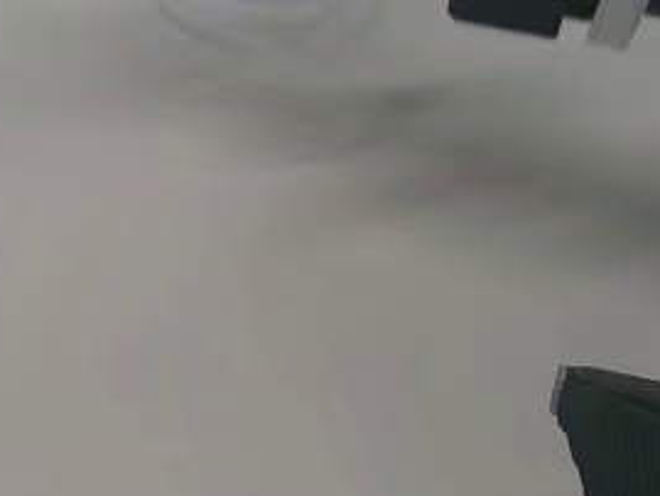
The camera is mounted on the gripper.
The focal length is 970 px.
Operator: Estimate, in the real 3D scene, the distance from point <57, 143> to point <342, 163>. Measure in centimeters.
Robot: approx. 8.8 cm
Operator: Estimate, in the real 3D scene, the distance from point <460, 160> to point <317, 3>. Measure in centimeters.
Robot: approx. 11.0 cm
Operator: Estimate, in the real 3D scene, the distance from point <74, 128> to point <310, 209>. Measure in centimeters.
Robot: approx. 7.6 cm
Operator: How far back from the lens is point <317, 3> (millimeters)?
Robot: approx. 397 mm
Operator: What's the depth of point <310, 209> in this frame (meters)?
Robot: approx. 0.285 m
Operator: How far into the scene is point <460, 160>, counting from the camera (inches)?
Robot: approx. 12.8 in
